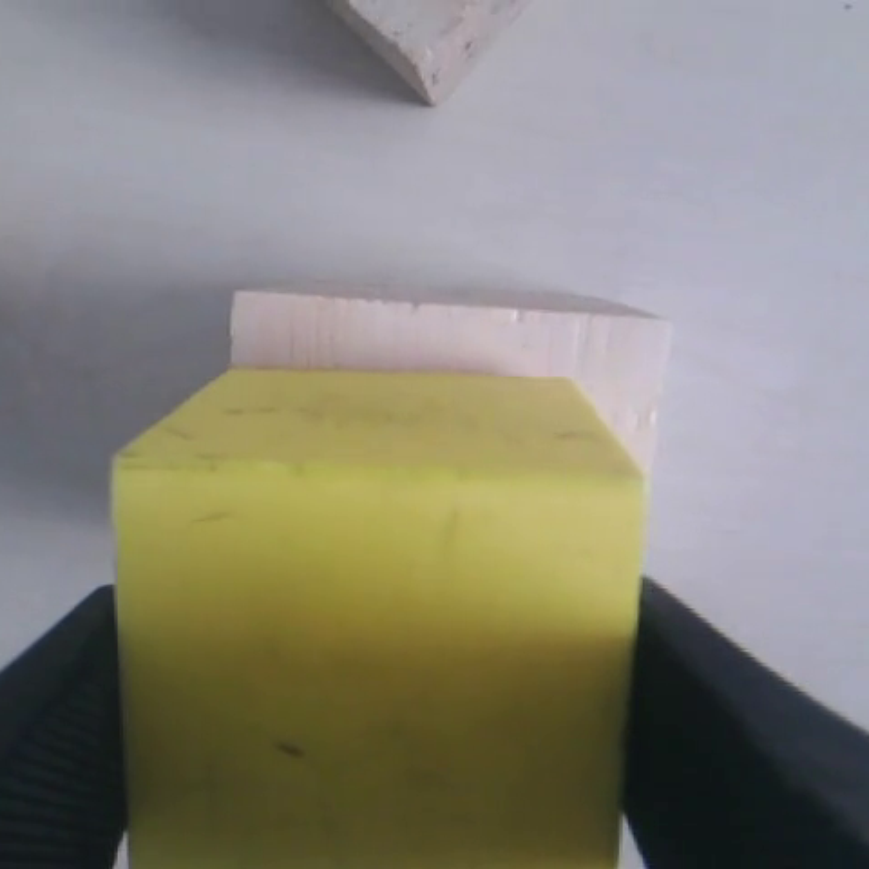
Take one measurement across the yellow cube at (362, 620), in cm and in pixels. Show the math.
Real size ≈ 5.3 cm
Endpoints: (120, 620), (636, 620)
Apparent size = 636 - 120 = 516 px
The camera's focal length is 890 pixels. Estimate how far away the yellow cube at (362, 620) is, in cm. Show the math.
Depth = focal length · real size / apparent size = 890 · 5.3 / 516 = 9.1 cm
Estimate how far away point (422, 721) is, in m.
0.082
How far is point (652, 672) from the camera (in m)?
0.091
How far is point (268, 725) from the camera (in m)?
0.080
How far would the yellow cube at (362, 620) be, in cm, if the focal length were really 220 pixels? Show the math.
Depth = focal length · real size / apparent size = 220 · 5.3 / 516 = 2.3 cm
